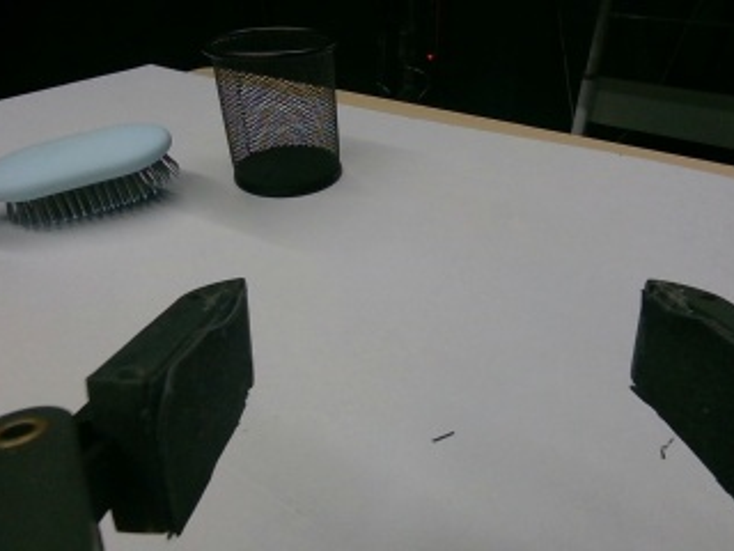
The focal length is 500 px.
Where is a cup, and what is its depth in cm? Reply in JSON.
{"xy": [271, 60], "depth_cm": 30.4}
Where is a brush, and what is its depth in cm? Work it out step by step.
Pixel: (86, 175)
Edge pixels: (34, 146), (54, 226)
Apparent size = sqrt((54 - 34)^2 + (226 - 146)^2) = 82 px
Physical size ≈ 5.5 cm
Depth = focal length * physical size / apparent size = 500 * 5.5 / 82 = 33.5 cm
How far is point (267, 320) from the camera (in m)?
0.25
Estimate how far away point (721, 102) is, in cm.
144.8
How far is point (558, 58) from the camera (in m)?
1.58
